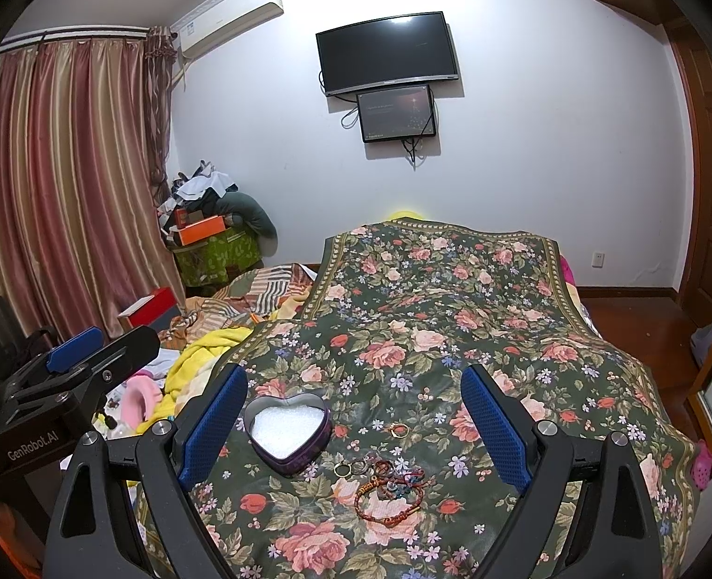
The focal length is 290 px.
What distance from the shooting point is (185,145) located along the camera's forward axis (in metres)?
1.736

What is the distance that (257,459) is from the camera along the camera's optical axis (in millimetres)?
270

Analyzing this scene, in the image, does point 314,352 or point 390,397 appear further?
point 314,352

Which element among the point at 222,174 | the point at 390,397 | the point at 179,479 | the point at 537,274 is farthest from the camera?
the point at 222,174

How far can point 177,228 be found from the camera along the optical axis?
1.496 m

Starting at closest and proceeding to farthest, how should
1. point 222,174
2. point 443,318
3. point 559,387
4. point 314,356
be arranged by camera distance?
point 559,387 → point 314,356 → point 443,318 → point 222,174

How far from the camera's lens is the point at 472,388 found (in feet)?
0.328

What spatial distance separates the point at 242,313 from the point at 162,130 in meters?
1.739

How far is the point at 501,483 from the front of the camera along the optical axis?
19.1 cm

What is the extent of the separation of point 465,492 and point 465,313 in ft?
1.206

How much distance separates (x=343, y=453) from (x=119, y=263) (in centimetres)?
182.6

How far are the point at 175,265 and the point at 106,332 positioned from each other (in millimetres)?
647

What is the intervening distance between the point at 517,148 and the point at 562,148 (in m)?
0.280

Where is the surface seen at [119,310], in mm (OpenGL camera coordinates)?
(-1452, -129, -1330)

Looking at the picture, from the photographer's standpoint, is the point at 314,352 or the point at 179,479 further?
the point at 314,352

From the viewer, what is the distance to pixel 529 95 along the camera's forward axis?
1059mm

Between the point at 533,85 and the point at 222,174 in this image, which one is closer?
the point at 533,85

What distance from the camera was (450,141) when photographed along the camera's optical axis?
1.322 m

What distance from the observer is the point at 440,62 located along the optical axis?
1081 mm

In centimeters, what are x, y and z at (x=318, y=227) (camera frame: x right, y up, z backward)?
(-23.6, 38.5, -177.0)

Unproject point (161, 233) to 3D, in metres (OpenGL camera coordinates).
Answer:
(-1.275, 0.374, -1.558)

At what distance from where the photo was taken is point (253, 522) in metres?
0.196

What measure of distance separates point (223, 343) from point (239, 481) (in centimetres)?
39.1
